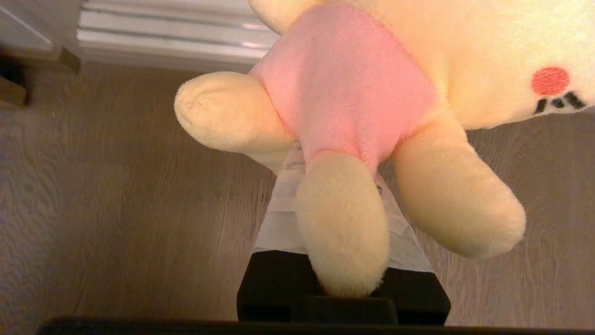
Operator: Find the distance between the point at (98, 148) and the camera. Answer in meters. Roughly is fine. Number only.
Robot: 0.63
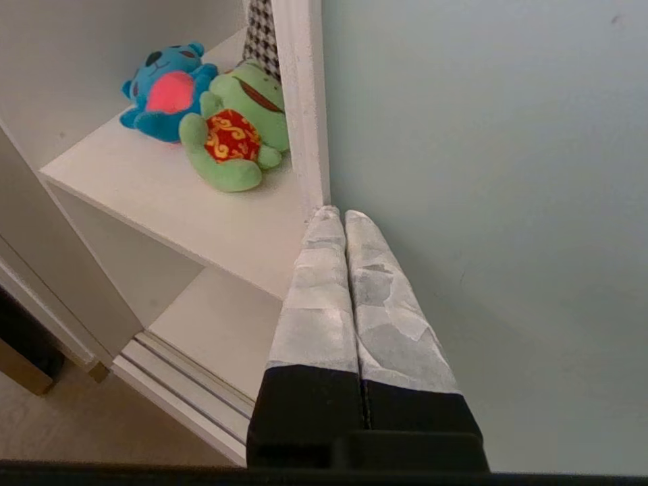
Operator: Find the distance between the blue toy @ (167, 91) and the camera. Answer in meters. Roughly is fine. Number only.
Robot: 0.57
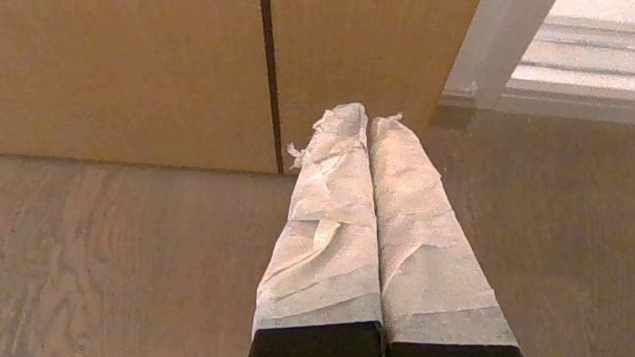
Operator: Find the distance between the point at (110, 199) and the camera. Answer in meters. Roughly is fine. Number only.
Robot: 0.75
